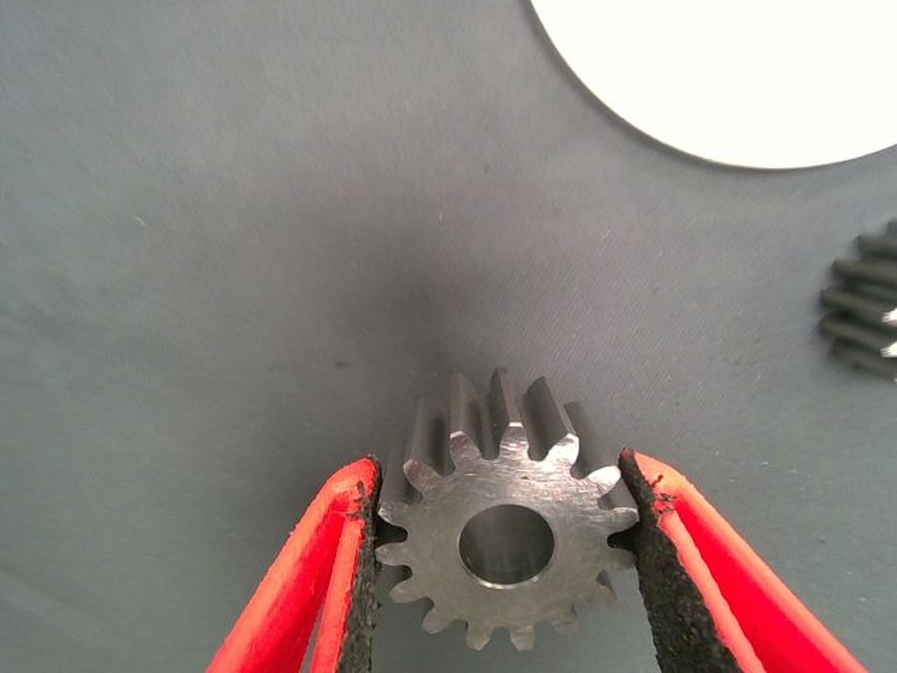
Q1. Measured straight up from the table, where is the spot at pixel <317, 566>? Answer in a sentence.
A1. Its height is 7.8 cm.

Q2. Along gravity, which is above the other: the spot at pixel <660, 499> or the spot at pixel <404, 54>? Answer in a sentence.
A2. It's the spot at pixel <660, 499>.

